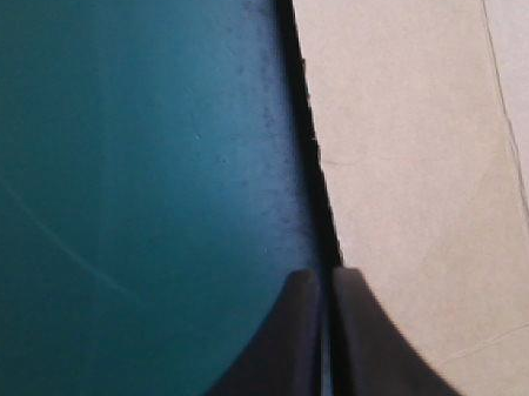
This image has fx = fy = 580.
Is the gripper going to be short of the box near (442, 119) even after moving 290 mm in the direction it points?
no
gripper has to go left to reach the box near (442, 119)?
no
